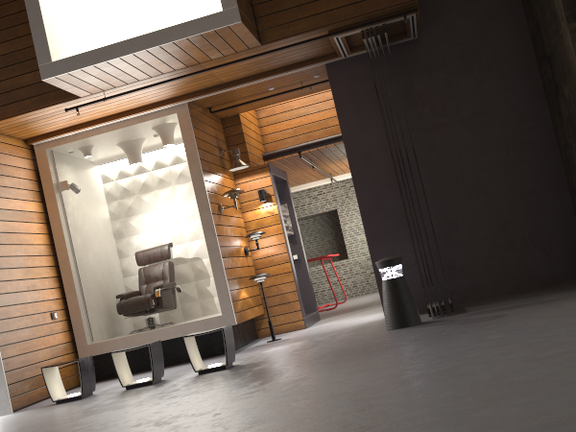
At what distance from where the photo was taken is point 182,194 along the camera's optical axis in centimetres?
1175

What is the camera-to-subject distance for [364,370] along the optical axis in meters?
5.65

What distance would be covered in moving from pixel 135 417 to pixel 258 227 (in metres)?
5.95

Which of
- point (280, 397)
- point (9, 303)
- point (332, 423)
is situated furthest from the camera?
point (9, 303)

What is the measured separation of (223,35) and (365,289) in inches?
468

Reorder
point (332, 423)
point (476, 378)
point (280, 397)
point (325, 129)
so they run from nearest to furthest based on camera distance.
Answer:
point (332, 423)
point (476, 378)
point (280, 397)
point (325, 129)

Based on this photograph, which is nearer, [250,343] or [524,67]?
[524,67]

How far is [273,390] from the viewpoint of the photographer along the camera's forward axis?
565 cm

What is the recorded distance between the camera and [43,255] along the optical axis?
1003 centimetres

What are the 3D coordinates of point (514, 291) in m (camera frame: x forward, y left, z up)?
(9.50, -2.49, -0.84)

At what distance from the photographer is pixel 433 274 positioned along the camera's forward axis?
9653mm

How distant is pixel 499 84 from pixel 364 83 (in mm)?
1497

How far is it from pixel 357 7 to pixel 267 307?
12.8ft

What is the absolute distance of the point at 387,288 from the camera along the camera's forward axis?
27.3ft

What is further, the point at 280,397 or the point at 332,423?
the point at 280,397

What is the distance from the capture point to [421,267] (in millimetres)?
9678

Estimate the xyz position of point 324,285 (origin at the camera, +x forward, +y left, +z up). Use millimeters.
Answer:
(19324, -813, -1583)

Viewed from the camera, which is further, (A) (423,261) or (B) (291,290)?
(B) (291,290)

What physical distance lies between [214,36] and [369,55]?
178 cm

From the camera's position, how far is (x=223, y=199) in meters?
10.7

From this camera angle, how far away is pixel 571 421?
2966 mm

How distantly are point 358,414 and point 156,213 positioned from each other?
8.15m

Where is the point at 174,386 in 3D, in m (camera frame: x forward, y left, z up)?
(7.47, 1.01, -1.51)
